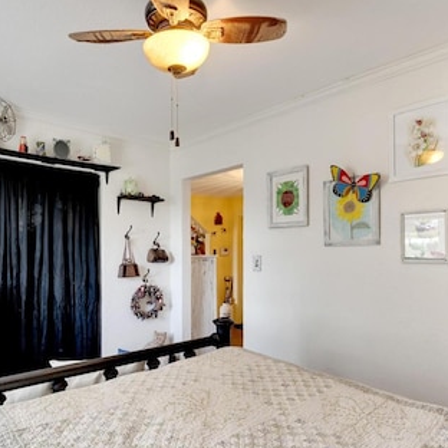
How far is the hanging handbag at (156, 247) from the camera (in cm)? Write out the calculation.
Edges: (157, 232), (157, 263)
True size ≈ 30.4 cm
Apparent size = 263 - 232 = 31 px
Focal length ≈ 370 px
Depth = focal length * true size / apparent size = 370 * 30.4 / 31 = 362.8 cm
